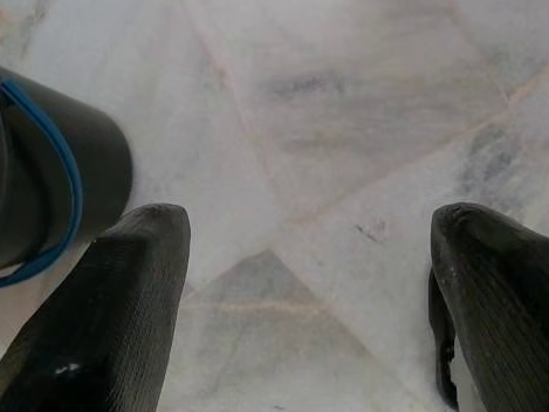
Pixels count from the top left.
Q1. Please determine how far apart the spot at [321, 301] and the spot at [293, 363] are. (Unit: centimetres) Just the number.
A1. 9.8

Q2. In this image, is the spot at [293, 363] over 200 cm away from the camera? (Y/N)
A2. N

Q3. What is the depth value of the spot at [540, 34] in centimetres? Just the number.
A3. 58.2

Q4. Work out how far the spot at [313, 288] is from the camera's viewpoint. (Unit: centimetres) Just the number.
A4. 66.2

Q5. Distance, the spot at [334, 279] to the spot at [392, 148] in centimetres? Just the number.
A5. 19.5

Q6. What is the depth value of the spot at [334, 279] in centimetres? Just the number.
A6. 65.4

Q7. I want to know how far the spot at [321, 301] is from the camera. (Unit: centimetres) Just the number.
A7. 66.0

